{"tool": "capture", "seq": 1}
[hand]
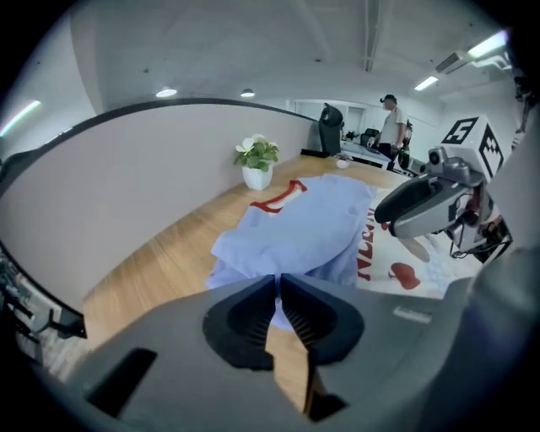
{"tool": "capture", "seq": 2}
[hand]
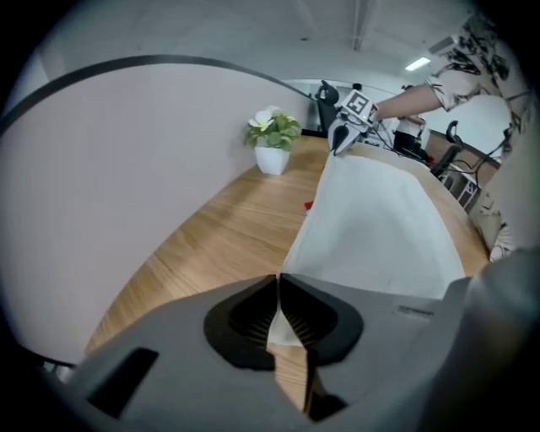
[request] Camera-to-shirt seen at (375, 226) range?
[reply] 15.7 centimeters.
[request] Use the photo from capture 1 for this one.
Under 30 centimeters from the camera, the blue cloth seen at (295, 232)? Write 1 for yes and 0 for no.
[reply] 1
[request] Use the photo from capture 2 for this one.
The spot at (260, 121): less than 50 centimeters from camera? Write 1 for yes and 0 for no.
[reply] 1
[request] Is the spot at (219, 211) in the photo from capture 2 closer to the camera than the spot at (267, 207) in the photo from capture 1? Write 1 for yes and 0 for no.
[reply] 1
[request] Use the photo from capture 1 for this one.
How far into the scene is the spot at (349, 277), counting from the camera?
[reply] 14.6 centimeters.
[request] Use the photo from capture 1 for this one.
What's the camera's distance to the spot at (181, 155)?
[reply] 21.4 centimeters.
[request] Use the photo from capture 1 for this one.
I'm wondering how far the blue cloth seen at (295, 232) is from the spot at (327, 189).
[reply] 21.0 centimeters.
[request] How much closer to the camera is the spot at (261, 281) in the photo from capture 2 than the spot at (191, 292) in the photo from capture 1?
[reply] 4.2 centimeters.
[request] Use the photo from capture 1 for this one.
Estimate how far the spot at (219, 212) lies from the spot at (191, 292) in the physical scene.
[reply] 17.8 centimeters.
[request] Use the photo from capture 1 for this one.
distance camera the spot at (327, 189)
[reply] 35.1 centimeters.
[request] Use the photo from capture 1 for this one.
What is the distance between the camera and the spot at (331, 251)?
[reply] 17.4 centimeters.
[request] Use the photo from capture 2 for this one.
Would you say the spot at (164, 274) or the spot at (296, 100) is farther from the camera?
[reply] The spot at (296, 100).
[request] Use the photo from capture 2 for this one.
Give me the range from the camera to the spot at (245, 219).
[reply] 20.0 centimeters.
